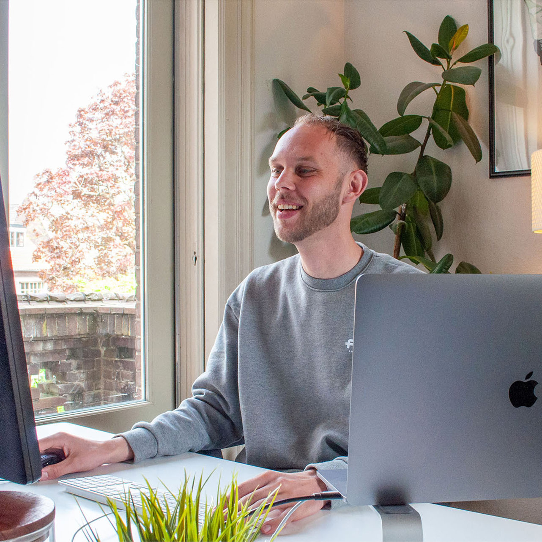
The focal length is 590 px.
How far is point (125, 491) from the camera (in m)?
0.95
